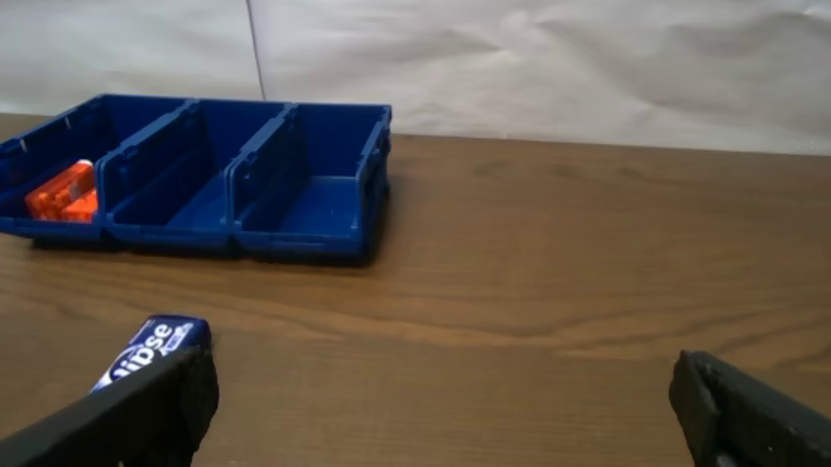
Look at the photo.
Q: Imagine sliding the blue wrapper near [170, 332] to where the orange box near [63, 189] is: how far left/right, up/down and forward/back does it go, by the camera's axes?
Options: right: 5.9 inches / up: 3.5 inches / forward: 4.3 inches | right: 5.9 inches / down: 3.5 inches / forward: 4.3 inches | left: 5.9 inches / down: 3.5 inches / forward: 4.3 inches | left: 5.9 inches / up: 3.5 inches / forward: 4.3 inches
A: left: 5.9 inches / up: 3.5 inches / forward: 4.3 inches
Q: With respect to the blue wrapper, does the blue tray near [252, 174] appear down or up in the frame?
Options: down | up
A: up
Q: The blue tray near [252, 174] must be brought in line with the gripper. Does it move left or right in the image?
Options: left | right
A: right
